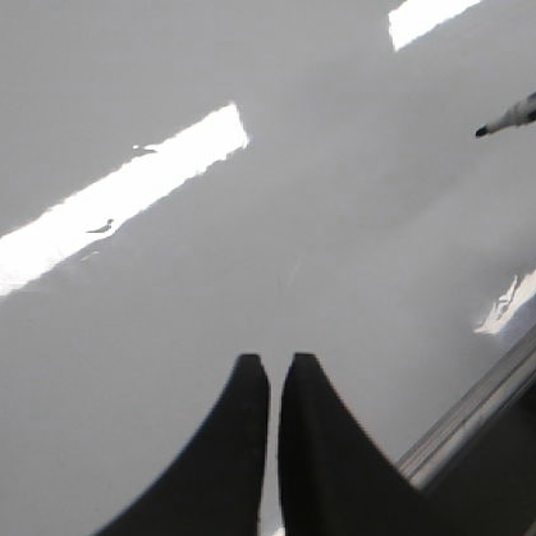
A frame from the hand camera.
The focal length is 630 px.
Should the end effector go left or right so it's aligned with the board at (248, 260)?
From what I can see, left.
How far does the hand need to go straight ahead to be even with the board at (248, 260)?
Around 26.9 cm forward.
